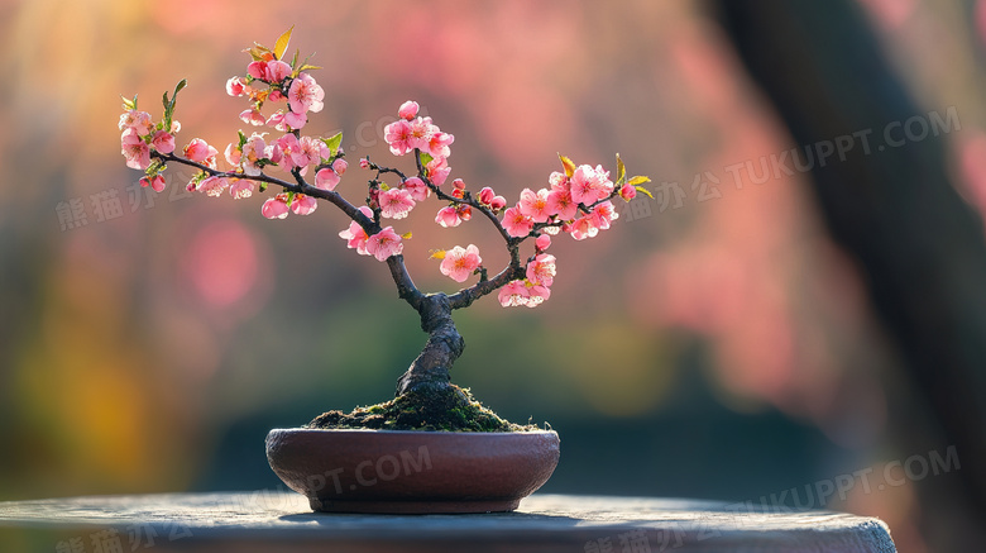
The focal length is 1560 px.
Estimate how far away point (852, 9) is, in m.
1.311
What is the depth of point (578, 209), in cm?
102.4
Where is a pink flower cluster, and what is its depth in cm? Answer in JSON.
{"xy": [420, 141], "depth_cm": 101.9}
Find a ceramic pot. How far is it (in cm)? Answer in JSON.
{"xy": [411, 468], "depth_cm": 93.0}
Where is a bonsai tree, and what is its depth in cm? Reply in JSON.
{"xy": [381, 208], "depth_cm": 102.6}
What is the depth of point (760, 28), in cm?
131.7
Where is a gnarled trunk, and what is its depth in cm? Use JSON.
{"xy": [434, 348], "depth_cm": 102.6}
